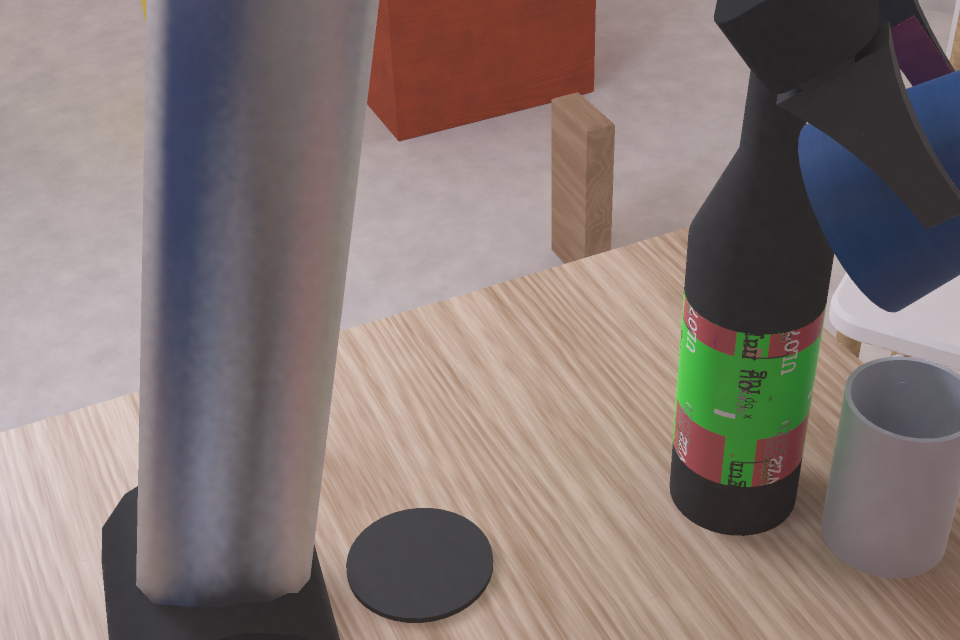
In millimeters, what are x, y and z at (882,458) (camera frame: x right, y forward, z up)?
(213, 704, -73)

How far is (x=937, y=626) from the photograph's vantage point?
724 mm

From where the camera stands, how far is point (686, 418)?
0.754m

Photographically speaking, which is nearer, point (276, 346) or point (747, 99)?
point (276, 346)

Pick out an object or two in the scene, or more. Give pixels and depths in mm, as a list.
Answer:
- mug (895, 474): 706 mm

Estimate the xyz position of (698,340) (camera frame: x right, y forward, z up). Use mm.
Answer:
(117, 715, -11)

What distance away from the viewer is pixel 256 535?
0.454 meters

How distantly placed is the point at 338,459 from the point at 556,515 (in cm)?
14.6

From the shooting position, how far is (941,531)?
738mm

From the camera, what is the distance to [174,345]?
411 mm

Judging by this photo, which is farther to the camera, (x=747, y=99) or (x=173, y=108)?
(x=747, y=99)

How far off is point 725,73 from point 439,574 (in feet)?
7.557

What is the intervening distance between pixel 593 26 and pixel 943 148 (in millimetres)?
2350

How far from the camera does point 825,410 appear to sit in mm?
866

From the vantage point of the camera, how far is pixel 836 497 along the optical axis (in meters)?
0.750

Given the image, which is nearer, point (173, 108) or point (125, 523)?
point (173, 108)

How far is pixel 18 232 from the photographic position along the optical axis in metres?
2.476

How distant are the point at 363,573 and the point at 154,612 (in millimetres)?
294
